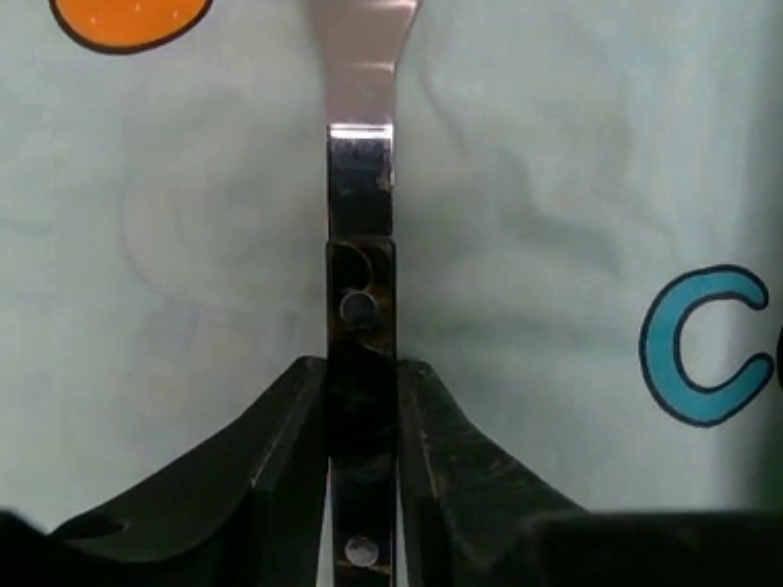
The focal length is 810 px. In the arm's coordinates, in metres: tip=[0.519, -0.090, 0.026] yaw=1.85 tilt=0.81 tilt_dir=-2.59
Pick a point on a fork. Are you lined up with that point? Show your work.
Fork: pixel (364, 89)
Where the gripper would land if it went straight down: (358, 374)
Offset right in the image ~ 0.003 m
Offset up in the image ~ 0.050 m
Image right, in the arm's axes = (cos(yaw), sin(yaw)) = (cos(1.85), sin(1.85)) = (-0.276, 0.961)
Image up, in the arm's axes = (-sin(yaw), cos(yaw)) = (-0.961, -0.276)
Move = offset right * image right + offset up * image up = 0.003 * (-0.276, 0.961) + 0.050 * (-0.961, -0.276) = (-0.049, -0.011) m
New position = tip + move = (0.519, -0.090) + (-0.049, -0.011) = (0.470, -0.101) m
Distance to move = sqrt((-0.049)**2 + (-0.011)**2) = 0.050 m
Lined up (within 0.02 m)? 0.050 >= 0.02, so no
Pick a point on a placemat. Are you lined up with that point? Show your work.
Placemat: pixel (137, 234)
Where the gripper would land if it went straight down: (358, 374)
Offset right in the image ~ -0.046 m
Offset up in the image ~ 0.025 m
Image right, in the arm's axes = (cos(yaw), sin(yaw)) = (cos(1.85), sin(1.85)) = (-0.276, 0.961)
Image up, in the arm's axes = (-sin(yaw), cos(yaw)) = (-0.961, -0.276)
Move = offset right * image right + offset up * image up = -0.046 * (-0.276, 0.961) + 0.025 * (-0.961, -0.276) = (-0.011, -0.051) m
New position = tip + move = (0.519, -0.090) + (-0.011, -0.051) = (0.508, -0.141) m
Distance to move = sqrt((-0.011)**2 + (-0.051)**2) = 0.052 m
Lined up (within 0.02 m)? 0.052 >= 0.02, so no
